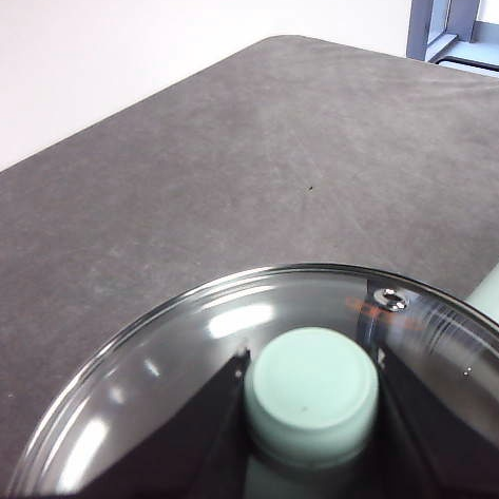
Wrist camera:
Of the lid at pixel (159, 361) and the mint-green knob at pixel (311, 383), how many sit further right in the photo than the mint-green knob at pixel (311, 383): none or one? None.
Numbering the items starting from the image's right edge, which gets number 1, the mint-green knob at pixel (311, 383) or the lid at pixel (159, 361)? The mint-green knob.
